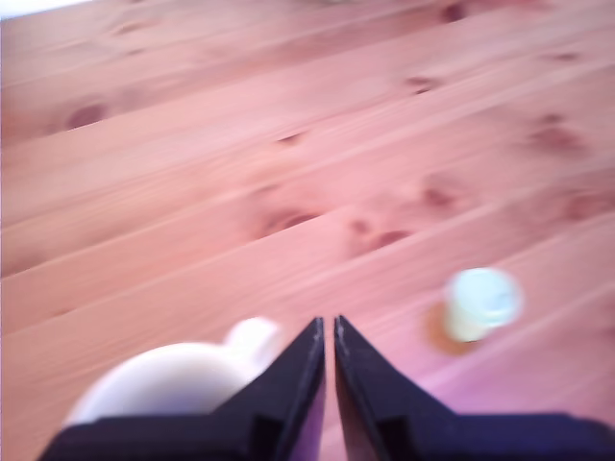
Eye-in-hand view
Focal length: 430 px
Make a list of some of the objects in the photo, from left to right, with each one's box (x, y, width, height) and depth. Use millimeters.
1. white mug: [65, 318, 217, 107]; 194 mm
2. white mug: [445, 268, 78, 74]; 244 mm

